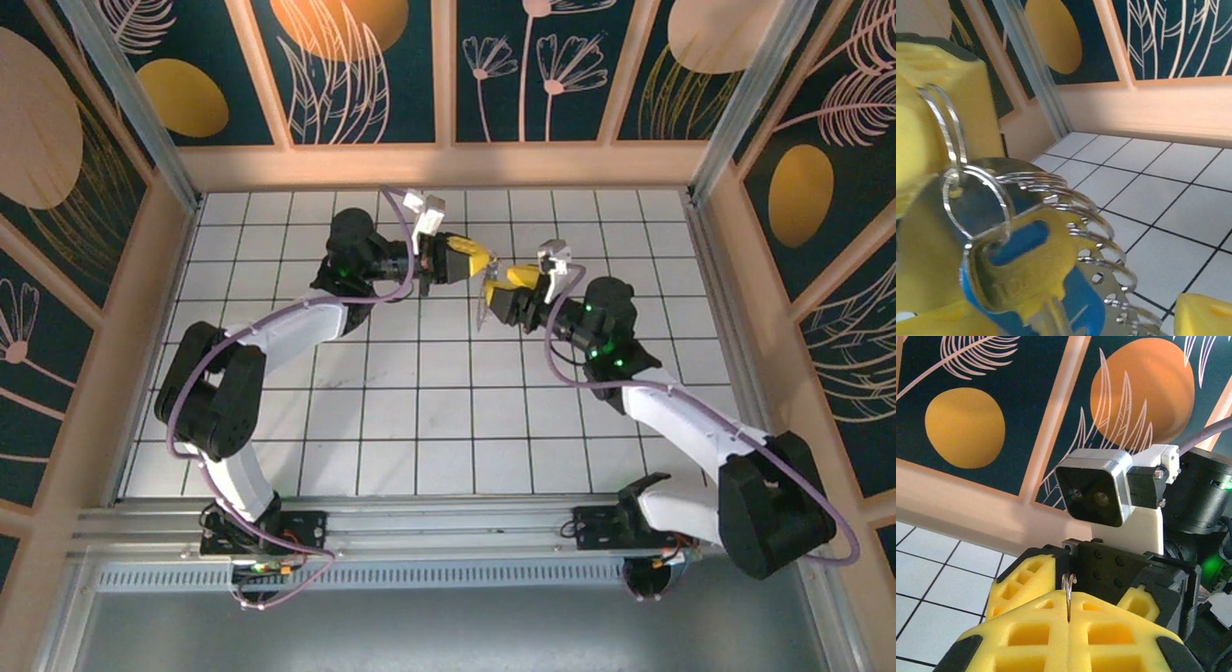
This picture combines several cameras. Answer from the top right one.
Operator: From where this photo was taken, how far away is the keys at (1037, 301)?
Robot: about 9.3cm
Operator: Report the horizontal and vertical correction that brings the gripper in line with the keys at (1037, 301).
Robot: 1.2cm left; 0.3cm up
